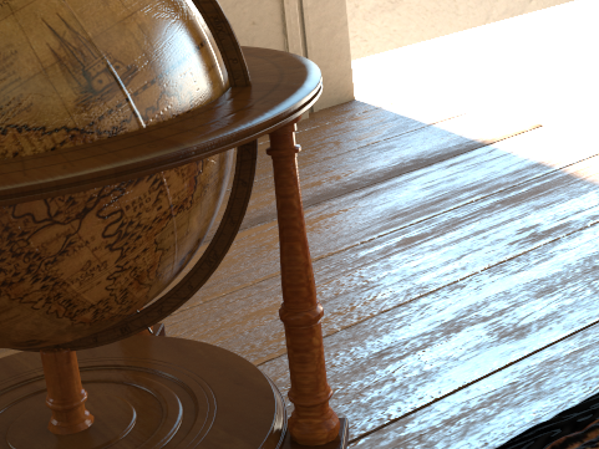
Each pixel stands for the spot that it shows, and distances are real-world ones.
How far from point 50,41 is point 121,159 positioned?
0.28 m

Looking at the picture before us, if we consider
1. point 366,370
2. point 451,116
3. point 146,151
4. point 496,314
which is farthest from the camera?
point 451,116

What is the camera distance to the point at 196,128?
73.6 inches

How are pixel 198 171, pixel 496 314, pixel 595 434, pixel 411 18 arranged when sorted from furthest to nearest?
pixel 411 18
pixel 496 314
pixel 595 434
pixel 198 171

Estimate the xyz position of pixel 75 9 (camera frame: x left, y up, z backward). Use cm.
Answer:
(39, 38, -189)

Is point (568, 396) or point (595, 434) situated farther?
point (568, 396)

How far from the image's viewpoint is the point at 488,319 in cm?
339

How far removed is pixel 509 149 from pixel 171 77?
330 centimetres

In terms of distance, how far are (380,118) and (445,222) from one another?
5.64ft

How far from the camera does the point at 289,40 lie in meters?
5.87

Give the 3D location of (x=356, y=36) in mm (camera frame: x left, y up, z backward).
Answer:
(-380, 1264, -7482)

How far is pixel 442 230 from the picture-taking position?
417 cm

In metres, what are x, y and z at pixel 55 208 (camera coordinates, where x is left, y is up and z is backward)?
(0.42, 0.03, -1.87)

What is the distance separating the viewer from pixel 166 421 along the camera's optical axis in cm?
245

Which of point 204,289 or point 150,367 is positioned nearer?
point 150,367

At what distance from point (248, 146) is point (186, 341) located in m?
0.82

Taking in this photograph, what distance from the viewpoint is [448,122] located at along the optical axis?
565cm

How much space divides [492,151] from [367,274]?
58.5 inches

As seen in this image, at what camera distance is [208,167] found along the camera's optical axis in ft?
6.87

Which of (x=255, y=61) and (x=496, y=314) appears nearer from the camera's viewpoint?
(x=255, y=61)

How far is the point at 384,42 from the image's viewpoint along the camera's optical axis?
25.1ft

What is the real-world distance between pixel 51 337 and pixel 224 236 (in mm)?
412

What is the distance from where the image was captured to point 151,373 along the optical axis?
8.88 ft
